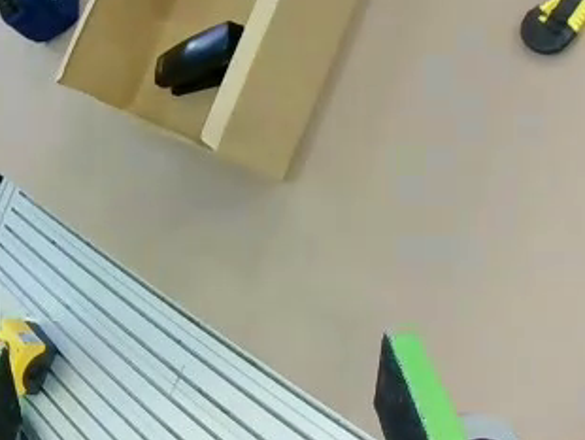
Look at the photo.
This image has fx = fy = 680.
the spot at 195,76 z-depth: 59.2 cm
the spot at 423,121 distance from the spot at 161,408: 45.5 cm
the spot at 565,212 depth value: 41.2 cm
